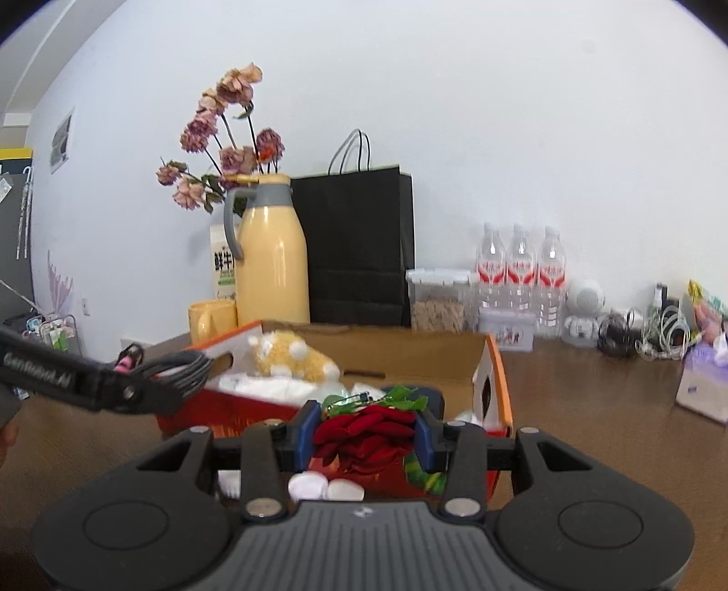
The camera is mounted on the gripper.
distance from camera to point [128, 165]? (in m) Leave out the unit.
0.969
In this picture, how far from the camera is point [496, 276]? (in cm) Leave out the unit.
62.3
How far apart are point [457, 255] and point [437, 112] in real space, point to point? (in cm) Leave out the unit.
32.5
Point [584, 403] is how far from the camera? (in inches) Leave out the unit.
13.9
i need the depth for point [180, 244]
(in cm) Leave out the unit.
94.9
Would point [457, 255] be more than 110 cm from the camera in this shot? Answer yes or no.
no
